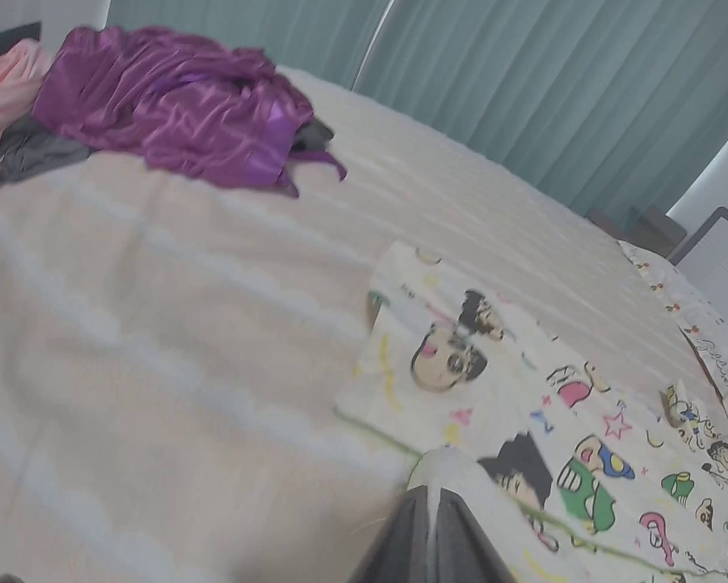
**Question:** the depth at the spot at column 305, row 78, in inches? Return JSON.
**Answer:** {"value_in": 38}

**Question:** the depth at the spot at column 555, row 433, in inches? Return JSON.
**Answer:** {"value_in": 6}

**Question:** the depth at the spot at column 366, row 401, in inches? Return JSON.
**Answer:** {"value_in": 6}

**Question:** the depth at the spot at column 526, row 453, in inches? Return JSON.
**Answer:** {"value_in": 6}

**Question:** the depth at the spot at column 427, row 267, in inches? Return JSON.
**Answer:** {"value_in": 10}

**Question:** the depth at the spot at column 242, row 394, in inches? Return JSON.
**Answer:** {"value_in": 6}

